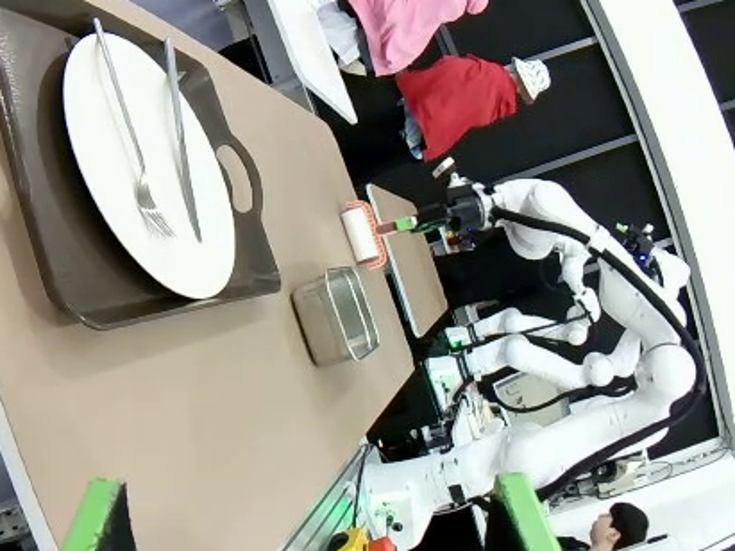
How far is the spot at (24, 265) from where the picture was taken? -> 0.37 metres
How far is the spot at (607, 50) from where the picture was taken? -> 4.51 metres
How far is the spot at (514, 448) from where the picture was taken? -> 1.21 metres
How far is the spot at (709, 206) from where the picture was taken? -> 4.43 metres
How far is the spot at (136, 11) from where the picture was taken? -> 0.65 metres
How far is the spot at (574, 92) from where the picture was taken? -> 4.71 metres
